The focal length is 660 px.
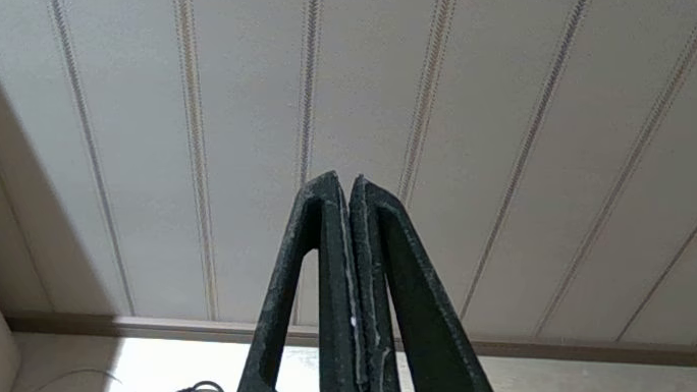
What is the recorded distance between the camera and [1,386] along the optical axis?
0.701m

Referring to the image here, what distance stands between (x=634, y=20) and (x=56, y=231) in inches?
21.73

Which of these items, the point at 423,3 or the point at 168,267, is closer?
the point at 423,3

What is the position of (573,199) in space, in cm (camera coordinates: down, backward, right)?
(0.3, -59.3, 19.3)

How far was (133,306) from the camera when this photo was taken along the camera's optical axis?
2.460ft

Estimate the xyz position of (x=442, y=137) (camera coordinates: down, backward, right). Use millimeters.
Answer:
(-47, -548, 75)

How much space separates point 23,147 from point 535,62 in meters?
0.439

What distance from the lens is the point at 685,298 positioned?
2.283 ft

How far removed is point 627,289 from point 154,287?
1.631 ft

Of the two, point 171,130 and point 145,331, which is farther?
point 145,331

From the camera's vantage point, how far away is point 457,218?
24.21 inches

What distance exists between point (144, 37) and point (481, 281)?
402 millimetres

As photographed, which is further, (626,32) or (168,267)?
(168,267)

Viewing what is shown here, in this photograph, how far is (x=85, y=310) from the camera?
758mm

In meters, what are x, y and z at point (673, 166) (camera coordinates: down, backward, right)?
(-0.023, -0.565, 0.263)

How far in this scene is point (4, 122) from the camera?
558 millimetres

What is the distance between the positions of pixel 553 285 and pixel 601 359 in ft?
0.514

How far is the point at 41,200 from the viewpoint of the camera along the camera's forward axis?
627 mm

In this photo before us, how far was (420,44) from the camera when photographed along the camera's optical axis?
0.486 metres

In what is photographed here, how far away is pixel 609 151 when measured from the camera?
55.3cm

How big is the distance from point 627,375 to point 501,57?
0.449 meters
